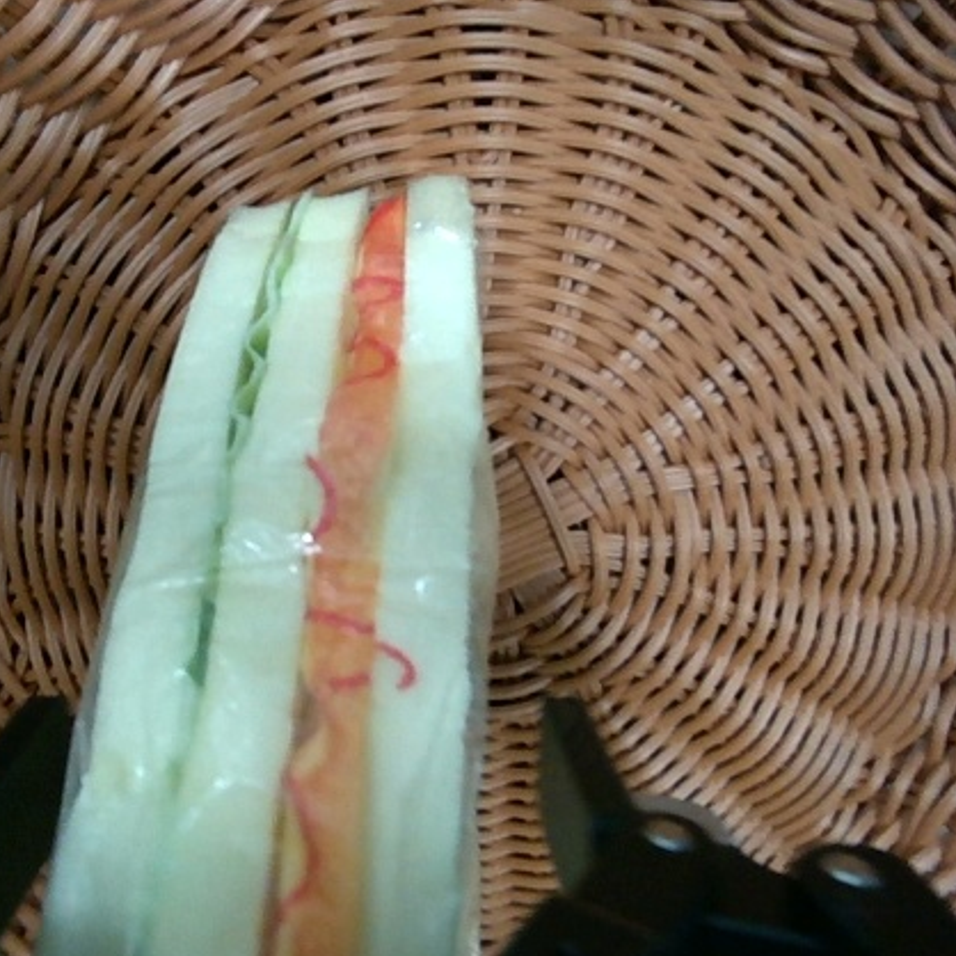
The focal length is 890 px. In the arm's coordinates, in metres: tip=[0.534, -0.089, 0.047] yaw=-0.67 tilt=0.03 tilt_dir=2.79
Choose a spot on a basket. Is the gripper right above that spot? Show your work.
Basket: at (771, 126)
Going straight down, the gripper lands at: (327, 646)
Gap right in the image ≈ 0.089 m
Gap up in the image ≈ 0.109 m
Image right, in the arm's axes = (cos(yaw), sin(yaw)) = (cos(-0.67), sin(-0.67)) = (0.784, -0.621)
Image up, in the arm's axes = (-sin(yaw), cos(yaw)) = (0.621, 0.784)
Move = gap right × image right + gap up × image up = 0.089 × (0.784, -0.621) + 0.109 × (0.621, 0.784) = (0.137, 0.030) m
Goal = tip + move = (0.534, -0.089) + (0.137, 0.030) = (0.671, -0.059) m
Length of the move = √(0.137² + 0.030²) = 0.140 m
Lined up (within 0.02 m)? 0.140 ≥ 0.02, so no
